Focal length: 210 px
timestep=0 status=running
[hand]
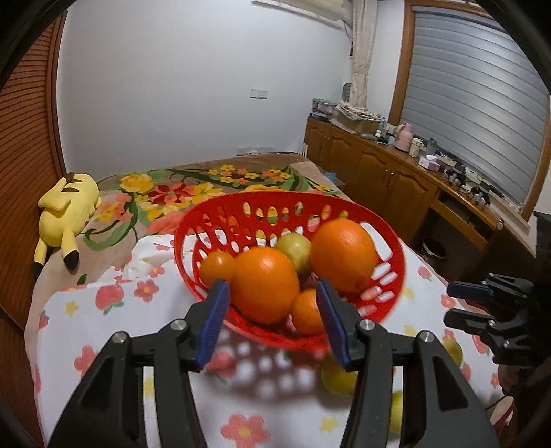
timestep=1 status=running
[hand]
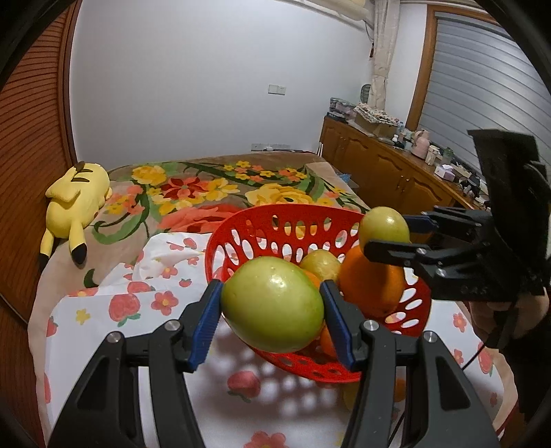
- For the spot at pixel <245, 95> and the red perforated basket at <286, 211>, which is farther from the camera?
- The spot at pixel <245, 95>.
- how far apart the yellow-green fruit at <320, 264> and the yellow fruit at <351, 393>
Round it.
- 0.16 meters.
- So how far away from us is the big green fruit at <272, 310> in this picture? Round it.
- 0.09 meters.
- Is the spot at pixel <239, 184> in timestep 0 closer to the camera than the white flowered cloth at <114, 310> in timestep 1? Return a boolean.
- False
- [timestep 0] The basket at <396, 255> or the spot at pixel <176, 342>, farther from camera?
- The basket at <396, 255>.
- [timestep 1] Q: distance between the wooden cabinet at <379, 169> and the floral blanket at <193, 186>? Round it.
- 1.36 meters.
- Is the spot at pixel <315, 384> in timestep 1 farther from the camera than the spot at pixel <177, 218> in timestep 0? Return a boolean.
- False
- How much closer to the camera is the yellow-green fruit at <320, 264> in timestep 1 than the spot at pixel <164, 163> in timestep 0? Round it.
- 1.48 meters.
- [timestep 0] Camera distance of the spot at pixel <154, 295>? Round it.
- 0.23 meters.
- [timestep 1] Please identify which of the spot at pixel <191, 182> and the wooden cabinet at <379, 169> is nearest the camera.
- The spot at pixel <191, 182>.
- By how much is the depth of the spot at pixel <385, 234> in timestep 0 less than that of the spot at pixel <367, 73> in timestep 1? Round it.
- 1.46 meters.
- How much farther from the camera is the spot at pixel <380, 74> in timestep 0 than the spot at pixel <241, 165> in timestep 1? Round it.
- 0.27 meters.
